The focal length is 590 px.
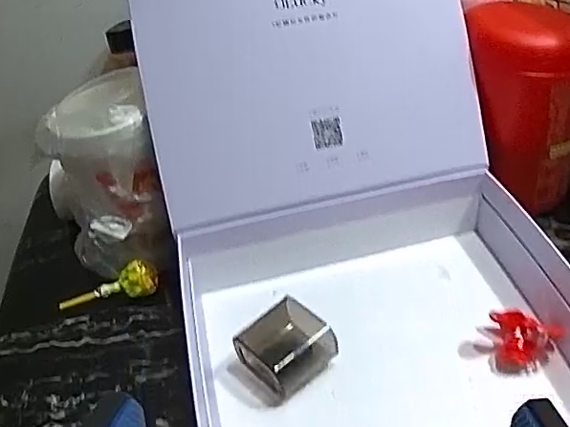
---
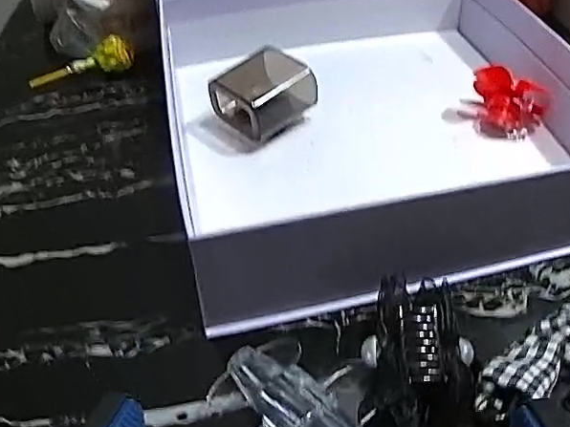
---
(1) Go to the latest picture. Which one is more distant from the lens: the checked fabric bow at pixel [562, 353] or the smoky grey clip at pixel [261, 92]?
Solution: The smoky grey clip.
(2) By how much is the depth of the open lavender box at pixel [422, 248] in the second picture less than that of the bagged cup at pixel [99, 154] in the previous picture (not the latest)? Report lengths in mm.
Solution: 122 millimetres.
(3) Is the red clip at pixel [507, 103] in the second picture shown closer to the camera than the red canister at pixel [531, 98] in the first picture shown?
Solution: Yes.
